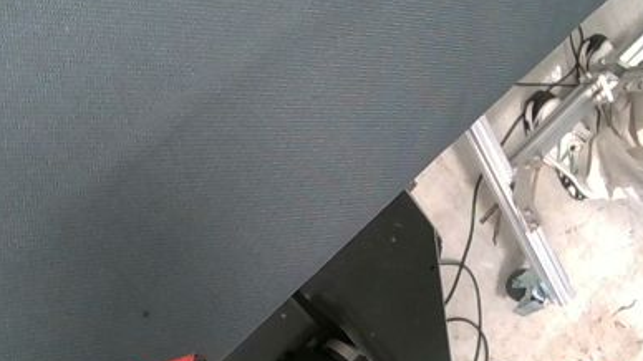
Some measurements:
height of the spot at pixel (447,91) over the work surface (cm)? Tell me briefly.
It's 0.0 cm up.
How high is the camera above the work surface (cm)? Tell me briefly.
It's 17.7 cm up.
